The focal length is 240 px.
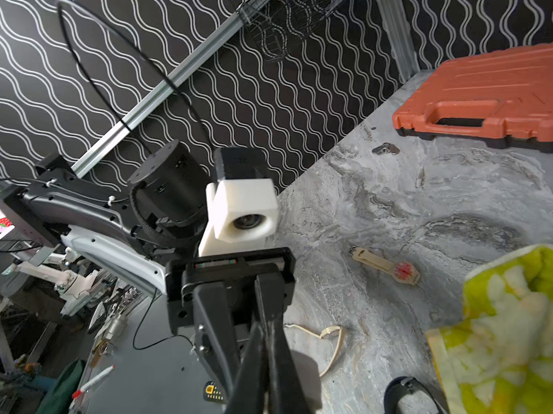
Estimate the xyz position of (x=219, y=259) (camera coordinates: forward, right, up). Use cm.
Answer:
(18.1, -4.4, -3.7)

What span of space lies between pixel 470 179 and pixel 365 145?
264 mm

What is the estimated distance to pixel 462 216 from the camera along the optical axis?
37.2cm

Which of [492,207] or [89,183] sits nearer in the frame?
[89,183]

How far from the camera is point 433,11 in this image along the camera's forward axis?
0.59 meters

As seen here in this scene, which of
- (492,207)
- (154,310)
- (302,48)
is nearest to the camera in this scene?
(492,207)

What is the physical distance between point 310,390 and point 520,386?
9.96 inches

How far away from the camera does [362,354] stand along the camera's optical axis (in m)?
0.33

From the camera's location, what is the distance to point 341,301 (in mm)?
399

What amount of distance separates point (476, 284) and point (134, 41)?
0.73 metres

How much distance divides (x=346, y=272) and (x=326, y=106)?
1.637 ft

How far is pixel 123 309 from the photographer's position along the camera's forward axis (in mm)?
804

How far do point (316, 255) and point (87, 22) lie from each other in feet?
2.13

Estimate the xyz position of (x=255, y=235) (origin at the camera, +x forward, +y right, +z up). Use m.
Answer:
(0.140, -0.012, -0.015)

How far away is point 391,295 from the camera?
36.0 cm

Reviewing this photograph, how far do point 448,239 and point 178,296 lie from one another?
378 mm

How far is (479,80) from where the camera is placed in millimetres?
448

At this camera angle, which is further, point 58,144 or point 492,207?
point 58,144

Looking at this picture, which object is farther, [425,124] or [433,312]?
[425,124]

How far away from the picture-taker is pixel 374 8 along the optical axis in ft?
2.16

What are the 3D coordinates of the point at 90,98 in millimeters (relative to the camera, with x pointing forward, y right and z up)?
(522, -423, 231)

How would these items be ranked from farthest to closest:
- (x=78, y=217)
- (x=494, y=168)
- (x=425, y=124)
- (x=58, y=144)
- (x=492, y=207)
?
1. (x=58, y=144)
2. (x=425, y=124)
3. (x=494, y=168)
4. (x=492, y=207)
5. (x=78, y=217)

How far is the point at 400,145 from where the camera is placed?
1.803 feet
